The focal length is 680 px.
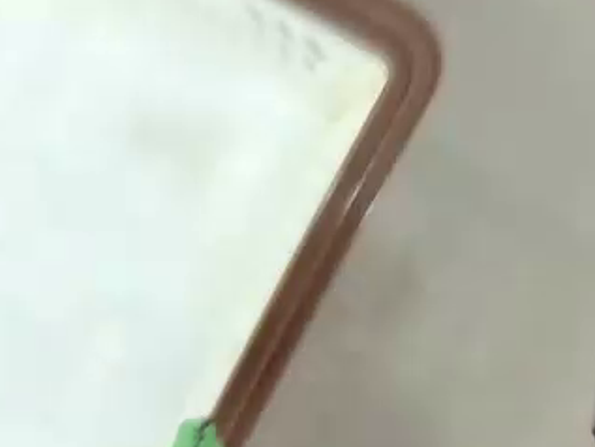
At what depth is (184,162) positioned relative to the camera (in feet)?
1.235

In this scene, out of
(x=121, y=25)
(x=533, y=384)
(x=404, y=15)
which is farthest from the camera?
(x=533, y=384)

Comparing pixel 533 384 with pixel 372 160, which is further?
pixel 533 384

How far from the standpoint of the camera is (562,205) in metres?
0.391

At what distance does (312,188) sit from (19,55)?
18.8 centimetres

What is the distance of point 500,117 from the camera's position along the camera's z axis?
38.6cm

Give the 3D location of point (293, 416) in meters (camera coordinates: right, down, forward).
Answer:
(-0.003, 0.114, 0.395)

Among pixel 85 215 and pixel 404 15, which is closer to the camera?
pixel 404 15

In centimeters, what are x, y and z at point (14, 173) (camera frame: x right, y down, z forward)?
(-16.6, -2.9, 37.5)

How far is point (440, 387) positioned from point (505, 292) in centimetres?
7.0

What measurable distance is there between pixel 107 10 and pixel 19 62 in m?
0.060

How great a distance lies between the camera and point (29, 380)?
1.258 feet

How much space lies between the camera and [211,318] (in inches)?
15.12

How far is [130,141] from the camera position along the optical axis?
1.230ft

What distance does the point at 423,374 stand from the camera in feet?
1.301

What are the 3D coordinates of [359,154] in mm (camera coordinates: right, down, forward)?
(16, -18, 181)

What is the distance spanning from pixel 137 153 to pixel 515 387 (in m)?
0.266

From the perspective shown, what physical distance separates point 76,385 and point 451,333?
0.226 meters

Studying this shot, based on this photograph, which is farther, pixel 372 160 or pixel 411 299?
pixel 411 299

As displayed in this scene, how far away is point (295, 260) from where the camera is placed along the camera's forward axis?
0.605 ft

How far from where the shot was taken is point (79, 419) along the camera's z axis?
38.6 centimetres

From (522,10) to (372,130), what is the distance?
0.827 ft

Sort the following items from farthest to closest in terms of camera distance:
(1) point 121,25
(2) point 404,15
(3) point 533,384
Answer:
(3) point 533,384 > (1) point 121,25 > (2) point 404,15
